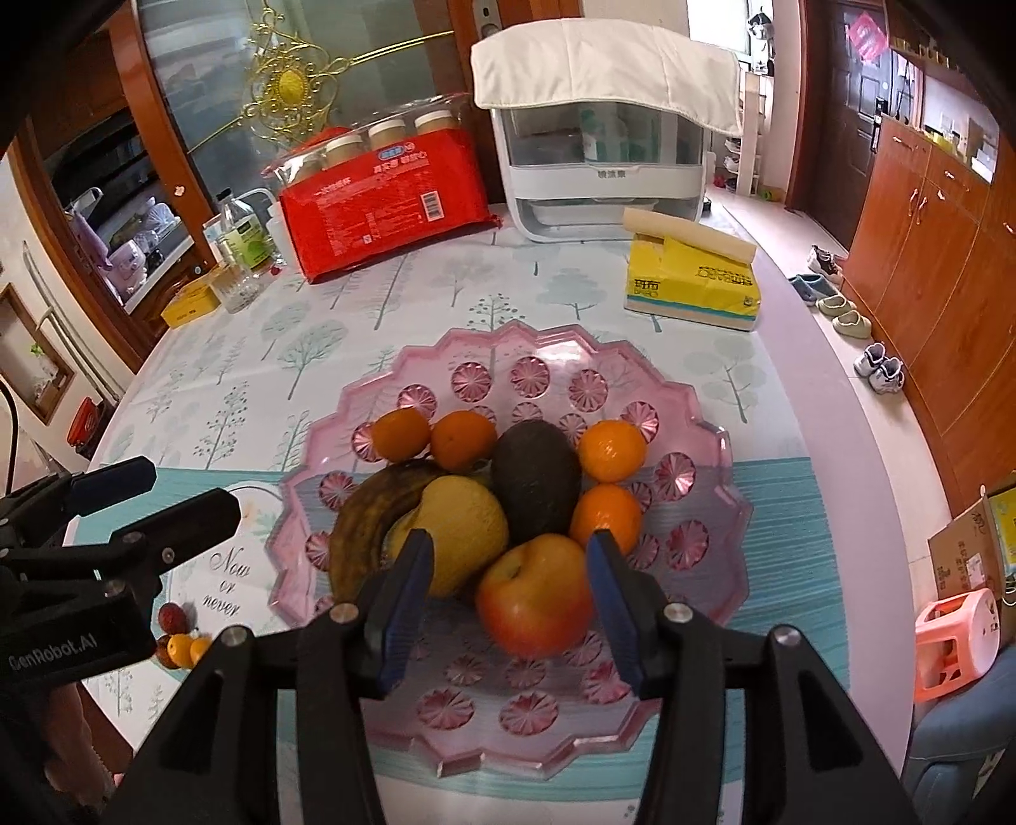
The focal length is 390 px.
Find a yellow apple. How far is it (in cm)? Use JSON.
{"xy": [463, 527], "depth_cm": 19.5}
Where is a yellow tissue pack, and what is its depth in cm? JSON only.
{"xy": [691, 285], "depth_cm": 31.2}
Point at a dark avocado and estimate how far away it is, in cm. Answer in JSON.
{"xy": [537, 481], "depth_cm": 21.9}
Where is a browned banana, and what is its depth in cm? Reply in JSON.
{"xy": [375, 508], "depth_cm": 21.9}
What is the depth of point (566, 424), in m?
0.270
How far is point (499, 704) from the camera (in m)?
0.164
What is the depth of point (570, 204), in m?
0.408
